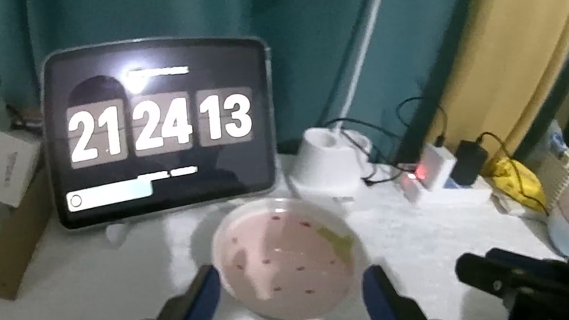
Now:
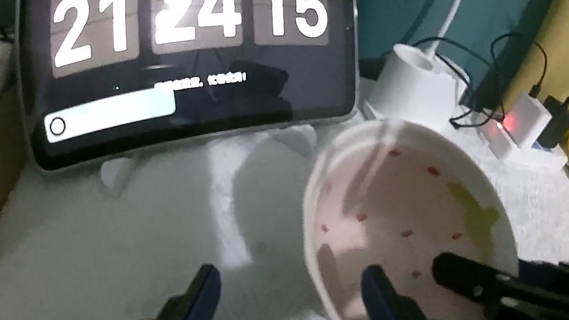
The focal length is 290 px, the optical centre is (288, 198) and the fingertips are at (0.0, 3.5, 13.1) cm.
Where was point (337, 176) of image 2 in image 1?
[238, 234]
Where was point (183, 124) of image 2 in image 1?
[158, 201]
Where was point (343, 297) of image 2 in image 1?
[257, 306]
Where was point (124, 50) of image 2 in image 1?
[118, 153]
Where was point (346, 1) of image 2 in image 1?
[264, 105]
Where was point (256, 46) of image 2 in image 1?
[202, 147]
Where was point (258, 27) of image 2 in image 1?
[202, 134]
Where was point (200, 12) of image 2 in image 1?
[163, 127]
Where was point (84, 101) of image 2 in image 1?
[93, 185]
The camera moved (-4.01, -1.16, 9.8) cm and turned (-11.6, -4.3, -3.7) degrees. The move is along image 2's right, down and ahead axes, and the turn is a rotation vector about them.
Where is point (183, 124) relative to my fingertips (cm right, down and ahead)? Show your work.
Match in image 1: (158, 201)
Lens distortion: too large to triangulate
Estimated depth ≈ 17.5 cm
Right of the camera ≈ -6.8 cm
Down from the camera ≈ -4.8 cm
Offset = (right, down, depth) - fingertips = (-6.8, -4.8, 17.5) - (0.0, 3.5, 13.1) = (-6.8, -8.3, 4.4) cm
Between the fingers? no
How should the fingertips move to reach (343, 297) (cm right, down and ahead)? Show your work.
Match in image 1: (257, 306)
Lens distortion: small
With the camera's turn undone = (257, 306) rotated by (11.6, 4.3, 3.7) degrees = (275, 241)
Parallax in x = 275 - 343 = -68 px
Pixels from centre = 275 - 288 = -13 px
Depth = (focal length * move right - pixels from centre * move ahead) / parallax = (290 * (-4.01) - (-13) * 9.8) / (-68) = (-1162.9 - (-127.4)) / (-68) = -1035.5 / (-68) = 15.2 cm
Right of the camera ≈ 3.0 cm
Down from the camera ≈ 5.4 cm
Offset = (right, down, depth) - fingertips = (3.0, 5.4, 15.2) - (0.0, 3.5, 13.1) = (3.0, 1.9, 2.1) cm
Between the fingers? no
